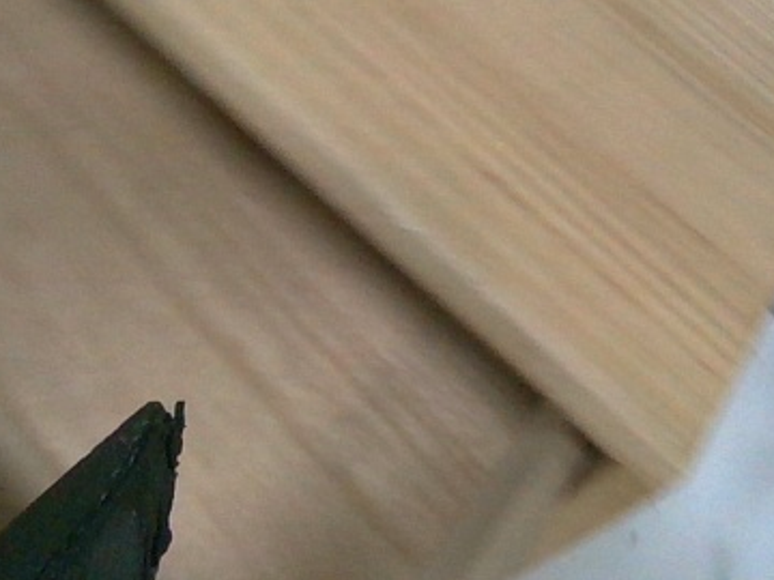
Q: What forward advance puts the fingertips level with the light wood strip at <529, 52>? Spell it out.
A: One hundred fifty-three millimetres
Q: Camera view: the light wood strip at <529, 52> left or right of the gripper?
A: Right
